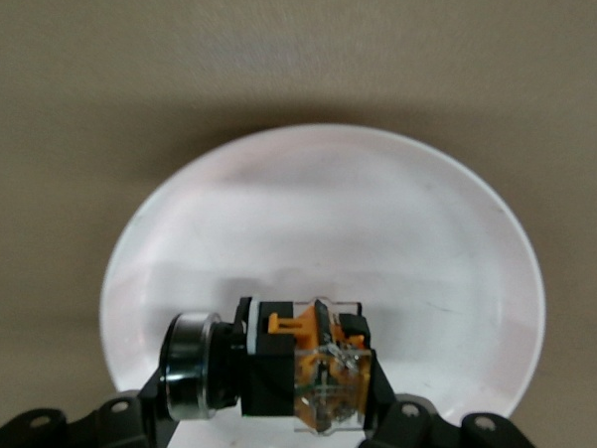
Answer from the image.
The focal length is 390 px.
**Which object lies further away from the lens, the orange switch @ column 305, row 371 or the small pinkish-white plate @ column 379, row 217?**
The small pinkish-white plate.

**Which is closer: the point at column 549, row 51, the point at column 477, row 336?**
The point at column 549, row 51.

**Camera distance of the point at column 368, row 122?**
0.154 meters.

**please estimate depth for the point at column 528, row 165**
0.158 meters.

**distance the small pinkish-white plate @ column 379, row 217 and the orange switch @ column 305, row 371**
0.075 meters.

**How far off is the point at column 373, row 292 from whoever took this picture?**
0.174 meters.

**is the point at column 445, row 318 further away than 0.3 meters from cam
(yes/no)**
No.

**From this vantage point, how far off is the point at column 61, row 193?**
0.165 meters.

